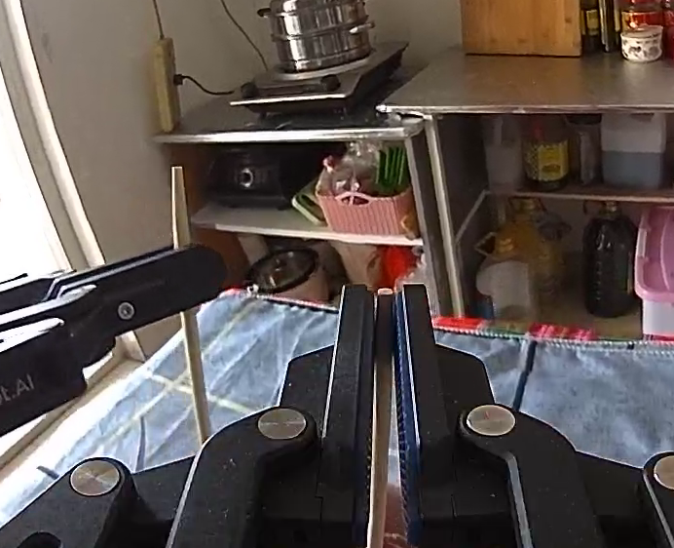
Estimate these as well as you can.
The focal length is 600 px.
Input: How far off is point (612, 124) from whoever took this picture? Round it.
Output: Around 1.26 m.
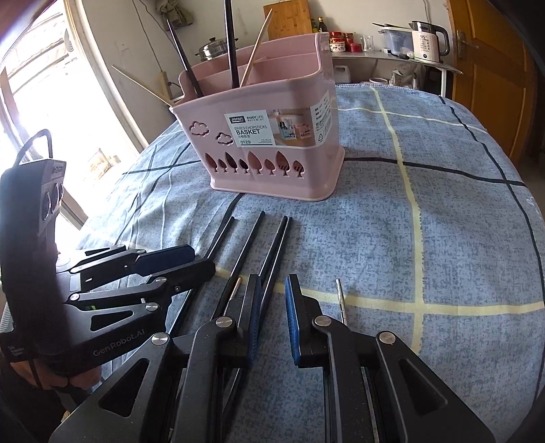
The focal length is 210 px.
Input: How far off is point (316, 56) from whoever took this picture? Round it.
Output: Around 0.12 m.
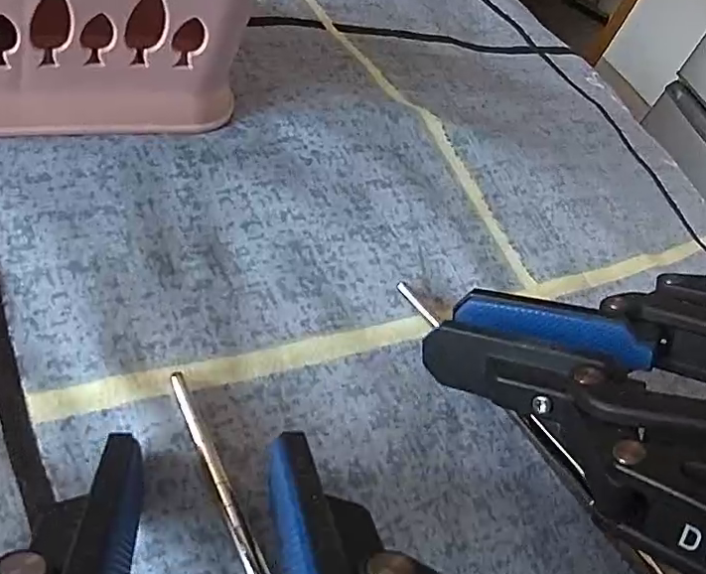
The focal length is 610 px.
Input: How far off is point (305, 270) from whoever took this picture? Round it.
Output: Around 0.17 m.
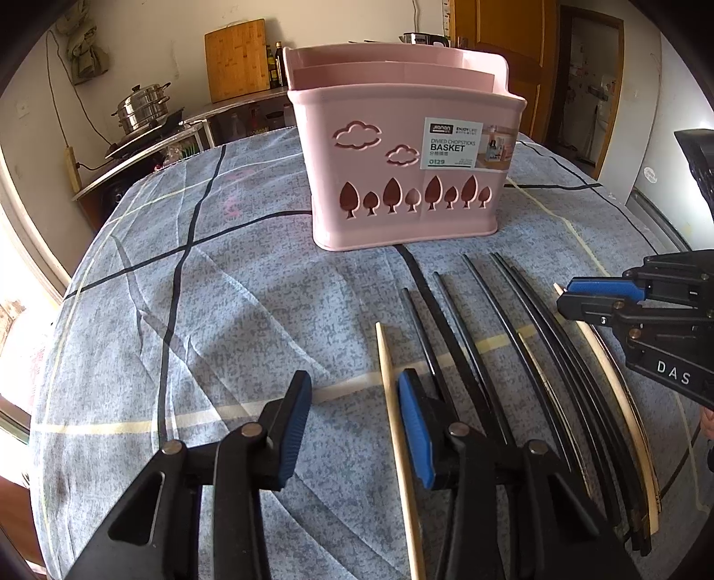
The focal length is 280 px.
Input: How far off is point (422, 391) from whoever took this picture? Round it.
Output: Around 0.10 m.
